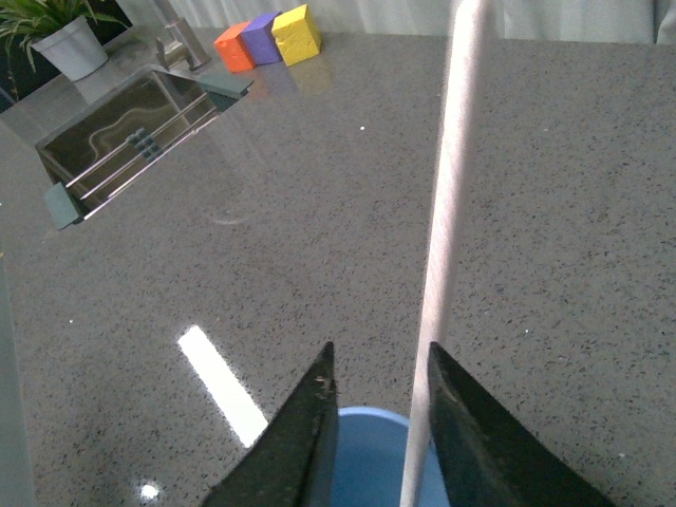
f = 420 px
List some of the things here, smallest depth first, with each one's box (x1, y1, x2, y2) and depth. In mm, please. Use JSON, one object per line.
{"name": "yellow block", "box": [271, 4, 321, 65], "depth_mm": 667}
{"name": "purple block", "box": [241, 12, 282, 64], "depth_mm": 712}
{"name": "orange block", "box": [214, 21, 256, 73], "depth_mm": 745}
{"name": "metal faucet", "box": [154, 0, 210, 72], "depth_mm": 875}
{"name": "potted plant", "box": [0, 0, 119, 80], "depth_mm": 1248}

